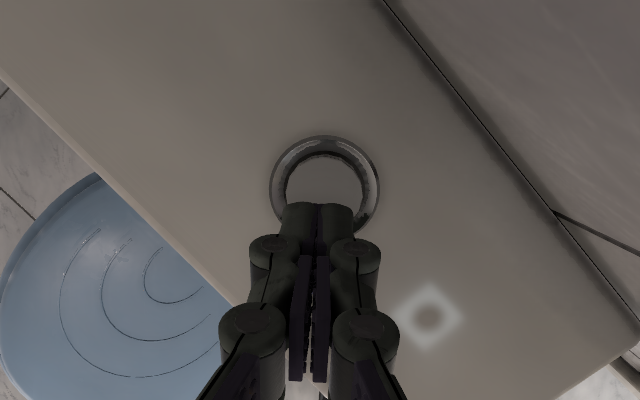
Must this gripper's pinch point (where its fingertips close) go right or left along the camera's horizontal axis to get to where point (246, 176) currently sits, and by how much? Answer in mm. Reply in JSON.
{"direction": "left", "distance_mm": 38}

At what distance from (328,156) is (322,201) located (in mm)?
23

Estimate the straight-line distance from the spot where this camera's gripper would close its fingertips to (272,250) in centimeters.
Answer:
2.6

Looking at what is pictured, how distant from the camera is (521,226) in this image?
22.5cm

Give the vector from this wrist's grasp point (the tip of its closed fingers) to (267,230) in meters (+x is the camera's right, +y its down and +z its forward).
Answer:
(-0.028, -0.001, 0.089)

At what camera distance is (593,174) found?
15.7 centimetres

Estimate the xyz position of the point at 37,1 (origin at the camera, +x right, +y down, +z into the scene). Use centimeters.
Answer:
(-13.9, -9.8, 20.3)

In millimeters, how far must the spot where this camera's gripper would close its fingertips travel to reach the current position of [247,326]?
53

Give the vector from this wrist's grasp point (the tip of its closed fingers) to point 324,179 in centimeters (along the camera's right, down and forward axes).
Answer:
(0.4, -2.9, 7.2)

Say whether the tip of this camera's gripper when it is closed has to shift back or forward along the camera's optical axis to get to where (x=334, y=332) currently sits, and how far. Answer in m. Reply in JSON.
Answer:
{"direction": "back", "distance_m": 0.049}

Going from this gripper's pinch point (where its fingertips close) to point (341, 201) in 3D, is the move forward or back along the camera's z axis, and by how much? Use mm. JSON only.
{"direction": "forward", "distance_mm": 74}

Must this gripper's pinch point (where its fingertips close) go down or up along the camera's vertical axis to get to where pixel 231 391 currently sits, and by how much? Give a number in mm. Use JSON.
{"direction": "down", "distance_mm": 17}

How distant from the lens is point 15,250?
61.3 cm

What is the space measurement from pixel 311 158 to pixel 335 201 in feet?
0.083

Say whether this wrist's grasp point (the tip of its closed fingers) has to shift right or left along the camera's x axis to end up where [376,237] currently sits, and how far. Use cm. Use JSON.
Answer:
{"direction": "right", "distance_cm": 3.3}

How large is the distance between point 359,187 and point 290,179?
0.117ft

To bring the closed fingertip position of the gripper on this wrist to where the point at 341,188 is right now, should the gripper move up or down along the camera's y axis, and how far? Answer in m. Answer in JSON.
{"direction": "up", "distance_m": 0.024}

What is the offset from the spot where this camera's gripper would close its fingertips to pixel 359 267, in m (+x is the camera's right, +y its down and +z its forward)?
(0.012, 0.001, -0.025)

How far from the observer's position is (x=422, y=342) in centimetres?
24.2

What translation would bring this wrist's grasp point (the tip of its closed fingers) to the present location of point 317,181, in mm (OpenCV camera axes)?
(0, -28, 72)
